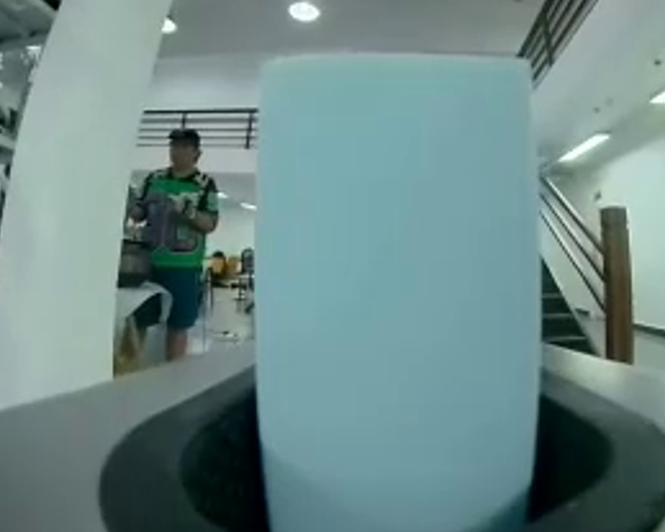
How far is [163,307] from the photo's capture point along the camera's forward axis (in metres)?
2.084

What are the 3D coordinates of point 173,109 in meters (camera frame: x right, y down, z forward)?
(-3.269, -2.945, 7.120)

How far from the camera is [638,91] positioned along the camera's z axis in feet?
9.495

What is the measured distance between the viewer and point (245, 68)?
6891 mm

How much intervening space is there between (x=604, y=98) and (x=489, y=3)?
160.27 inches

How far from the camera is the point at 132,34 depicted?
3.080 ft

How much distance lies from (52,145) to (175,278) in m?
1.520

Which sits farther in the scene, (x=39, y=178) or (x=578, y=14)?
(x=578, y=14)

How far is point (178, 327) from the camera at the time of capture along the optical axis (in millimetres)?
2389

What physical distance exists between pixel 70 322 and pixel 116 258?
0.718ft

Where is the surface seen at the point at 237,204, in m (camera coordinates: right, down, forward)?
(-1.860, -1.143, 7.518)

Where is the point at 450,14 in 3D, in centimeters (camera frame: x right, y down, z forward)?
(215.4, -456.3, 586.7)

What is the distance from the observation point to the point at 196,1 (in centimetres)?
577.6

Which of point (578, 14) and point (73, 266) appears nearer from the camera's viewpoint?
point (73, 266)

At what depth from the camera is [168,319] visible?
2331 mm

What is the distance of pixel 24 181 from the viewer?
33.59 inches

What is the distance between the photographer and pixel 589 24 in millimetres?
2226

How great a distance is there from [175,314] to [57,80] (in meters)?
1.691

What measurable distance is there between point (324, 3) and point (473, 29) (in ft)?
9.372

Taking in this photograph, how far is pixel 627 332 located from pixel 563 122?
270.1 centimetres
